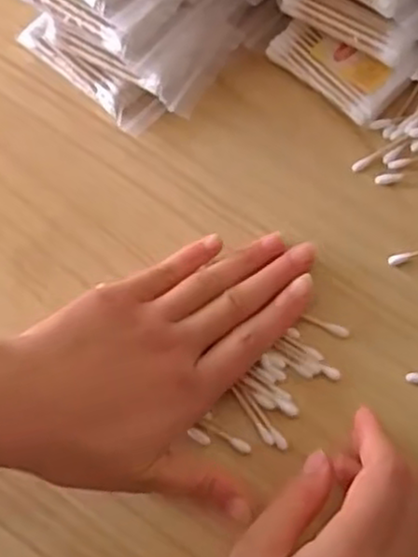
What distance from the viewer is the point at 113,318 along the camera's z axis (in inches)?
13.46

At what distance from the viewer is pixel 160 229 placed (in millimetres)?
404

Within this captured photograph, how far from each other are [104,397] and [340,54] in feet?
0.76

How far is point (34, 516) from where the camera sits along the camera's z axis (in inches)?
13.74

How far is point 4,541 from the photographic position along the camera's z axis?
1.140 feet

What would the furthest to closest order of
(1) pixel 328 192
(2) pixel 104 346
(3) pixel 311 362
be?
(1) pixel 328 192, (3) pixel 311 362, (2) pixel 104 346

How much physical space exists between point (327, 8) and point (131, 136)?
0.12 metres

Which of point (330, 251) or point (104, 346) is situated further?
point (330, 251)

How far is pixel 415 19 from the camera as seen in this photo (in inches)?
15.36

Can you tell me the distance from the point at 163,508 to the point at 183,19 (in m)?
0.25

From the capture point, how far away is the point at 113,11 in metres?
0.38

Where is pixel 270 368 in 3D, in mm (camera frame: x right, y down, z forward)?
(31, 45, 365)

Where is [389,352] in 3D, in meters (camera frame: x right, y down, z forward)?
(0.091, 0.037, 0.366)

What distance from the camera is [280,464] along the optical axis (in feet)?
1.15

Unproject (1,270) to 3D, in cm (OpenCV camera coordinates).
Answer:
(-10.9, -0.3, 40.1)

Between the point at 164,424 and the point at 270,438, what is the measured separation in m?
0.06

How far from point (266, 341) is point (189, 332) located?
0.123ft

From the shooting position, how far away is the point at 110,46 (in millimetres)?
394

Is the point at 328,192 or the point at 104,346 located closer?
the point at 104,346

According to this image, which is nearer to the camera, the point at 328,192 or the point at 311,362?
the point at 311,362

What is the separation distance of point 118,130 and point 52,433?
7.48 inches

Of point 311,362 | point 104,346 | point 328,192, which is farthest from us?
point 328,192

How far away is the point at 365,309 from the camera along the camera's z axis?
37.6 centimetres
